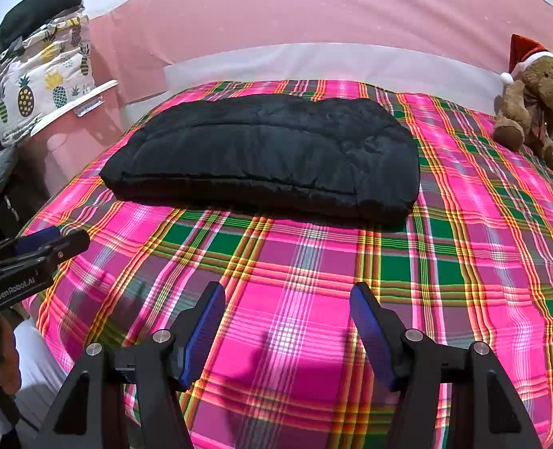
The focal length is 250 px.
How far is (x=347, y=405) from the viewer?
0.156 metres

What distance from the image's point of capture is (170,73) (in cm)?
91.8

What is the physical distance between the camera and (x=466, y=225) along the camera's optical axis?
288mm

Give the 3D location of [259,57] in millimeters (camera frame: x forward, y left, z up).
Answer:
(791, 71, 640)

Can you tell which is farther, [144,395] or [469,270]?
[469,270]

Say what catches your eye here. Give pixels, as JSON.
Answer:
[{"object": "Santa hat", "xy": [523, 50]}]

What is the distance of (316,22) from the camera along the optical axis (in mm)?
637

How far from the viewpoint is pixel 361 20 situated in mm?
584

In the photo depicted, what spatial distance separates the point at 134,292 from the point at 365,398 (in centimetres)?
26.4

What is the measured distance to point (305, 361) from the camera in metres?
0.190

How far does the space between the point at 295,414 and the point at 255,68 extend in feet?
3.350

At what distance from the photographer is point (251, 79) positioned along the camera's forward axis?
0.864m

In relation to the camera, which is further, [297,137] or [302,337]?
[297,137]

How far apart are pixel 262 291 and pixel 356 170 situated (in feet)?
0.550

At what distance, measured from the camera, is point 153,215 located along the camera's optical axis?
35.2 centimetres

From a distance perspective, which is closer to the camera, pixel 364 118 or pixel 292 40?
pixel 364 118

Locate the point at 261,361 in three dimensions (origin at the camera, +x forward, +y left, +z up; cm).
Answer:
(19.2, 1.4, -12.0)

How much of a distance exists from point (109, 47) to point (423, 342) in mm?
1556
